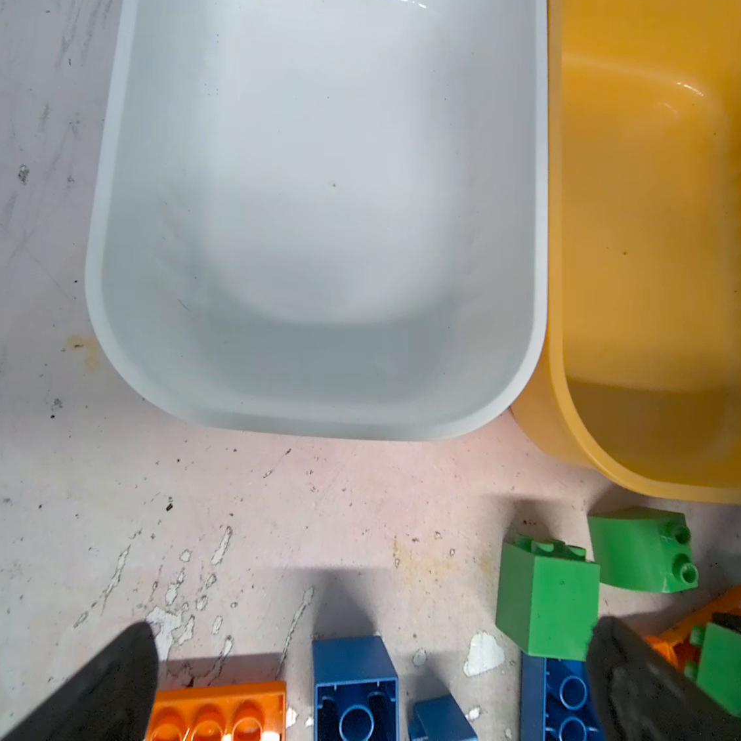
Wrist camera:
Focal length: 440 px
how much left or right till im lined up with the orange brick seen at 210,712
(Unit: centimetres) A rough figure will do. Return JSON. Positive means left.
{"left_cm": 7}
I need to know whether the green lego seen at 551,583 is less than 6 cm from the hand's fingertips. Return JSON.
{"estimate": false}
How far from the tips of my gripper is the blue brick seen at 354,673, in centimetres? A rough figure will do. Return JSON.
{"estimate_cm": 10}
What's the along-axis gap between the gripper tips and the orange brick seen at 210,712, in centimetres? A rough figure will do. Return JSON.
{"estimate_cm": 4}
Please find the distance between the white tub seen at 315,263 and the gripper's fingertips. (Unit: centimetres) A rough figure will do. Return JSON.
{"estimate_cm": 16}
